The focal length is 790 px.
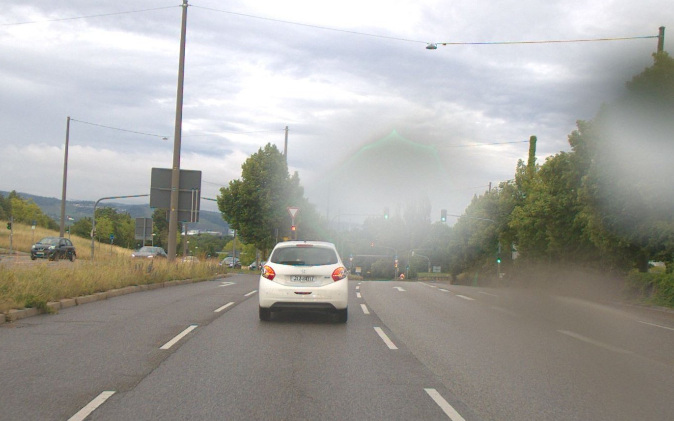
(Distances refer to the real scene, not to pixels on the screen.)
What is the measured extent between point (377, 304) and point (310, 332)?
6019 mm

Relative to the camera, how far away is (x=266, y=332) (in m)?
13.7

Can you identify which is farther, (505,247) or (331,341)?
(505,247)

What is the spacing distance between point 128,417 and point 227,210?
189ft

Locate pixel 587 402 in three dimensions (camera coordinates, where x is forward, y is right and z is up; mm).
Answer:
(7577, 2366, -1727)

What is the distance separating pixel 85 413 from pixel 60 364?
273 centimetres

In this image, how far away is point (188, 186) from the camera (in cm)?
3662

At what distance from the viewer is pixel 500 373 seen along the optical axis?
9168mm

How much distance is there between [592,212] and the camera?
3532 centimetres

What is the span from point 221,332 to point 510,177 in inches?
2020

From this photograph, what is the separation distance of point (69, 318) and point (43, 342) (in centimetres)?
334

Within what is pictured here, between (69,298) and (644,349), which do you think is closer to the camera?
(644,349)

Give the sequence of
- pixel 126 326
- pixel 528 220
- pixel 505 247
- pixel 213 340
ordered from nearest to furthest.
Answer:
pixel 213 340
pixel 126 326
pixel 528 220
pixel 505 247

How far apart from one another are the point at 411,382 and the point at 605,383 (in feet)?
7.00

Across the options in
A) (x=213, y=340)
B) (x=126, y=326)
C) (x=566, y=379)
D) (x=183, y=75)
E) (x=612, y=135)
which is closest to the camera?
(x=566, y=379)

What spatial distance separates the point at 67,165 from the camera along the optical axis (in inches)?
2694

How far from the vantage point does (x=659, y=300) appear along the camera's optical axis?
27015mm

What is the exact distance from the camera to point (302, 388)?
7.87m

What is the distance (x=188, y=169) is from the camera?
36624mm

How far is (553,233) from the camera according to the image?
4378 cm

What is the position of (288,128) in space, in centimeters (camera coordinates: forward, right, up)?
(6710, -414, 656)

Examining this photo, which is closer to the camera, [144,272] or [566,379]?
[566,379]

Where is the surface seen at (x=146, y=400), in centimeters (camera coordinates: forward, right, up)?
(717, -175, -166)
